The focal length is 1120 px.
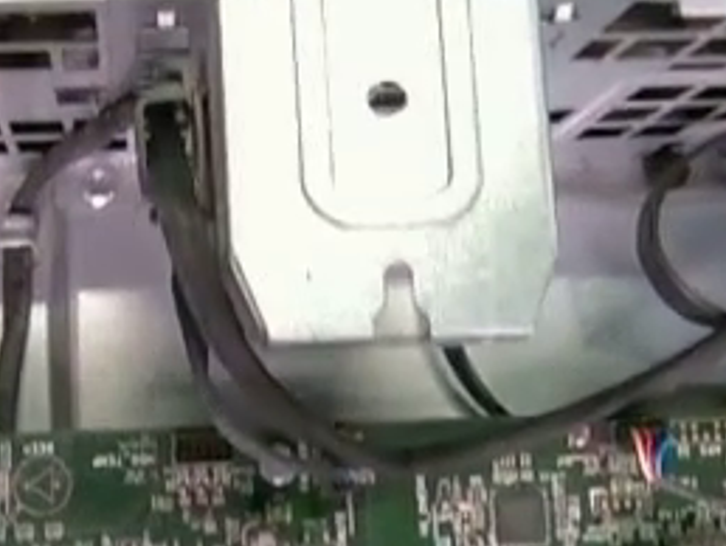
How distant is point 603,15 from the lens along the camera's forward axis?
0.640ft

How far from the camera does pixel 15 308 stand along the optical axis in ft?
0.808

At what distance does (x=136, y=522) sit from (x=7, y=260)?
68 mm

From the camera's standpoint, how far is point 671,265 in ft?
0.831

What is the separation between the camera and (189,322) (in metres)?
0.182

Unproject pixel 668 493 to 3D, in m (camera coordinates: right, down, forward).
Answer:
(0.065, 0.048, 0.256)

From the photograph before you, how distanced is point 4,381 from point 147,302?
0.037 metres

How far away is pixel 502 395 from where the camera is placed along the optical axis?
26.5 cm

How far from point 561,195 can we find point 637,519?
77 mm

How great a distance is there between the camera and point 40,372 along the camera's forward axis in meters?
0.246

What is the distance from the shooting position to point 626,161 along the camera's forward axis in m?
0.284

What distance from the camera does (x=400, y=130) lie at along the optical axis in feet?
0.556

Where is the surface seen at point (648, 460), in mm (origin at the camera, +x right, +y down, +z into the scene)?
(56, 38, 236)

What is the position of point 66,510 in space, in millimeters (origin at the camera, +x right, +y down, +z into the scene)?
(-62, 50, 228)

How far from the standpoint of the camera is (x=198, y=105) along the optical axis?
0.596ft

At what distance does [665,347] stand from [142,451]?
0.124 meters

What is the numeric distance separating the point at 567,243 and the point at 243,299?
129 millimetres
